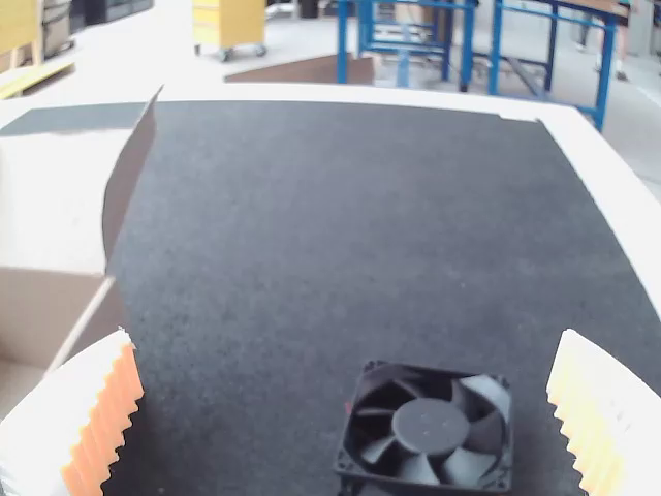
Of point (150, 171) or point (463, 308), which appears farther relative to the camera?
point (150, 171)

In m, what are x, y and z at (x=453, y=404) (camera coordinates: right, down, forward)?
(0.067, 0.083, 0.315)

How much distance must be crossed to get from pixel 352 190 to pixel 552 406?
36.3cm

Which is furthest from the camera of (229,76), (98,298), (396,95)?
(229,76)

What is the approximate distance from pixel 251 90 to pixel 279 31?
5.038 metres

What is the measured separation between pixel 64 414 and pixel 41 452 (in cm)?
1.2

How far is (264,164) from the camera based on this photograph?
700mm

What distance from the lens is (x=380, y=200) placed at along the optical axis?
24.26 inches

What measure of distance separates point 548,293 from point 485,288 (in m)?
0.058

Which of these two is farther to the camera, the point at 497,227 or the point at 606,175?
the point at 606,175

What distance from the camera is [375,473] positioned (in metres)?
0.277

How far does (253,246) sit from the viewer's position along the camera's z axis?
52.6cm

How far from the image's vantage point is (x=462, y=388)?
0.327 meters

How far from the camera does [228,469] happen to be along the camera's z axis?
30.5 centimetres

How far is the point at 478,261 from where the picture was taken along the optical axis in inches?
20.00

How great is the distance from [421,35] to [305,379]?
5.197 m

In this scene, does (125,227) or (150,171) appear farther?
(150,171)

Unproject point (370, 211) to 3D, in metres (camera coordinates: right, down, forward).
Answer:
(0.033, -0.051, 0.592)

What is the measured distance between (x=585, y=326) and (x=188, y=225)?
0.389m

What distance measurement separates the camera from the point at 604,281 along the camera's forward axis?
482mm

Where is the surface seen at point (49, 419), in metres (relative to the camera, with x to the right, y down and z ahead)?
(-0.058, 0.032, 0.096)

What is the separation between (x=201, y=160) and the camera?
0.717 metres

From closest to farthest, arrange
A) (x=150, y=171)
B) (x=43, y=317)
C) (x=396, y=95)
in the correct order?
1. (x=43, y=317)
2. (x=150, y=171)
3. (x=396, y=95)
